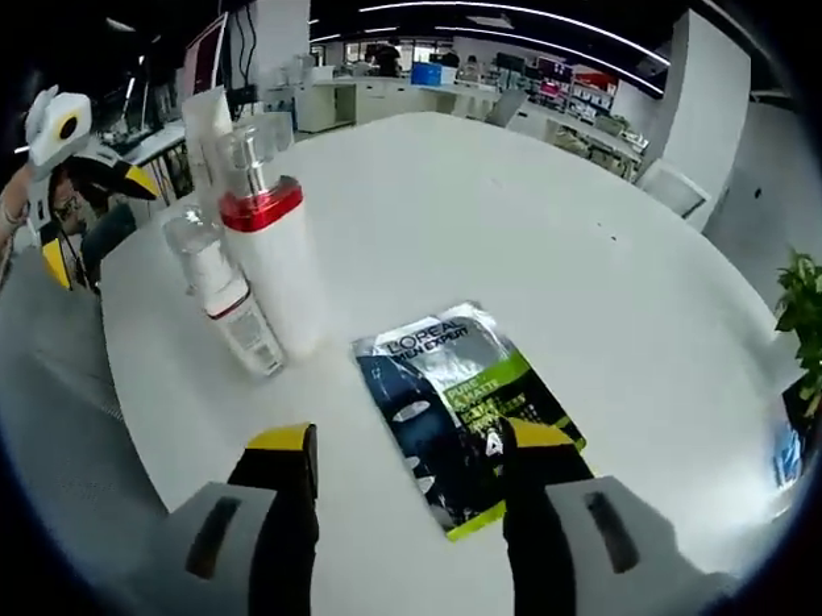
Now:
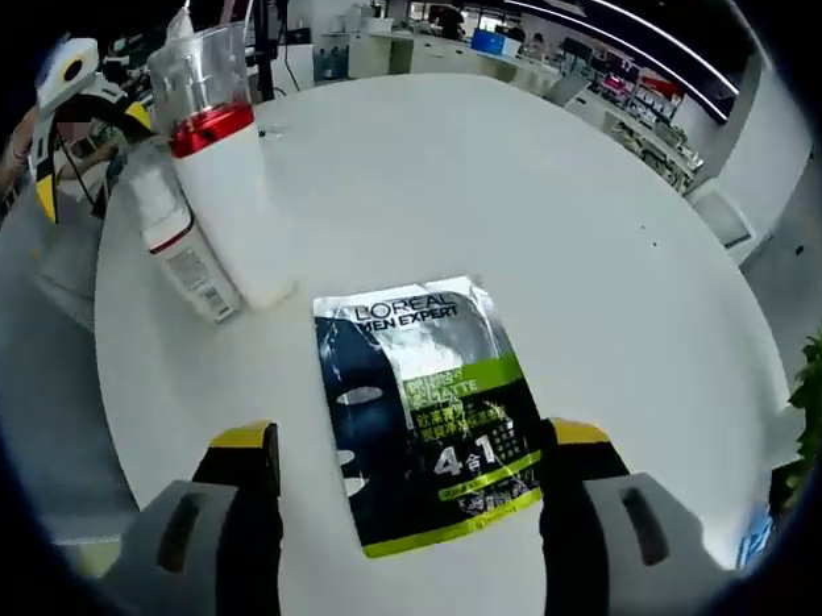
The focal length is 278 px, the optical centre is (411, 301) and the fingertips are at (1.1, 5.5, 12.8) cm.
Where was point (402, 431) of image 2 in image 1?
[453, 430]
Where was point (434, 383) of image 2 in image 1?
[466, 388]
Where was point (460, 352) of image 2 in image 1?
[478, 361]
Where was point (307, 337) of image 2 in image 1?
[354, 374]
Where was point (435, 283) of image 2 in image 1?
[444, 313]
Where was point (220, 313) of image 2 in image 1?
[269, 368]
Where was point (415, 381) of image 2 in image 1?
[452, 389]
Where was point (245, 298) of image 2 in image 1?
[288, 352]
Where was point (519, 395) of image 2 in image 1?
[532, 382]
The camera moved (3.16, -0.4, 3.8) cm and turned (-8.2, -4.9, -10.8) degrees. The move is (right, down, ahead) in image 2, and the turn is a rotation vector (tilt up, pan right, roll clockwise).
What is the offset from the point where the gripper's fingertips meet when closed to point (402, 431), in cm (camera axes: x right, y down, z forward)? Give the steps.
In image 1: (453, 430)
Lens distortion: small
Corrected for the turn = (453, 430) rotated by (8.2, 4.9, 10.8) degrees = (454, 393)
Shift in x = 454 - 402 = 52 px
Pixels from centre = 454 - 411 = 43 px
Depth = (focal length * move right - pixels from centre * move ahead) / shift = (278 * 3.16 - 43 * 3.8) / 52 = (878.48 - 163.4) / 52 = 715.08 / 52 = 13.8 cm
Right of the camera: about -0.5 cm
Down from the camera: about 7.0 cm
Offset = (right, down, depth) - fingertips = (-0.5, 7.0, 13.8) - (1.1, 5.5, 12.8) = (-1.6, 1.5, 1.0) cm
Is that point where the fingertips would close? maybe
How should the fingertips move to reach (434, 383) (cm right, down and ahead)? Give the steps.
In image 1: (466, 388)
Lens distortion: small
Corrected for the turn = (466, 388) rotated by (8.2, 4.9, 10.8) degrees = (475, 358)
Shift in x = 475 - 434 = 41 px
Pixels from centre = 475 - 411 = 64 px
Depth = (focal length * move right - pixels from centre * move ahead) / shift = (278 * 3.16 - 64 * 3.8) / 41 = (878.48 - 243.2) / 41 = 635.28 / 41 = 15.5 cm
Right of the camera: about 1.3 cm
Down from the camera: about 4.8 cm
Offset = (right, down, depth) - fingertips = (1.3, 4.8, 15.5) - (1.1, 5.5, 12.8) = (0.2, -0.7, 2.7) cm
Is that point where the fingertips would close? no
